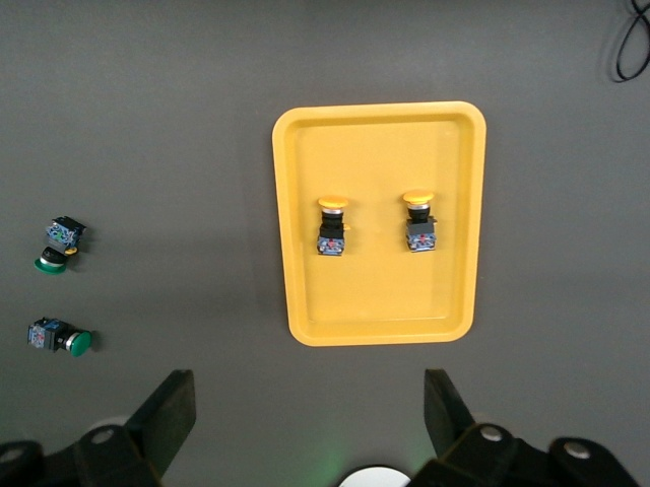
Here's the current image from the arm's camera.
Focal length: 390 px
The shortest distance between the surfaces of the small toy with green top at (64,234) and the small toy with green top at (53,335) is 9 centimetres.
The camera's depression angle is 72 degrees.
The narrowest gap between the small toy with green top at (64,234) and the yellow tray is 28 centimetres.
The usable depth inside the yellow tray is 3 centimetres.
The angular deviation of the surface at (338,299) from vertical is 89 degrees.
